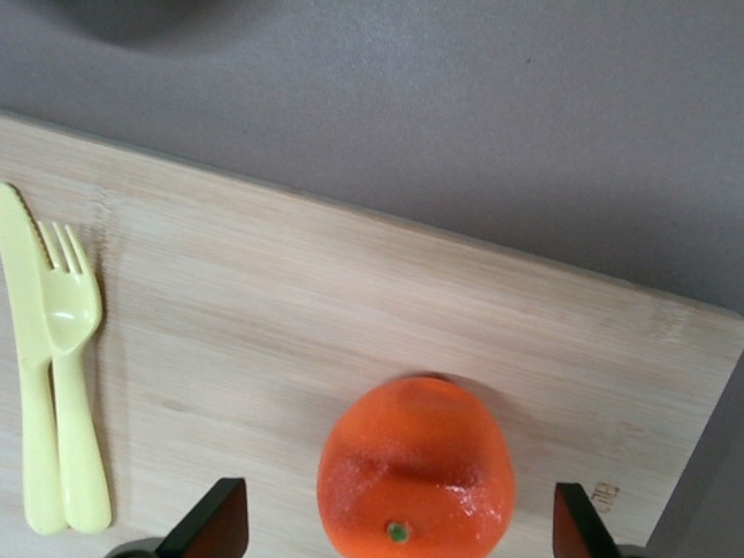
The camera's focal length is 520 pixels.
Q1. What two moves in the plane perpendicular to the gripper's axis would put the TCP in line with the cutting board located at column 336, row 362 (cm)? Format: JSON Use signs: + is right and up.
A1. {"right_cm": -3.1, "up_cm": 3.6}

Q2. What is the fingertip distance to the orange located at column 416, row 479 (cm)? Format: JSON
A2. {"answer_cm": 1.4}

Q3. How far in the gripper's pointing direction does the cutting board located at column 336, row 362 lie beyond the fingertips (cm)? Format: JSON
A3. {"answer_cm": 6.1}

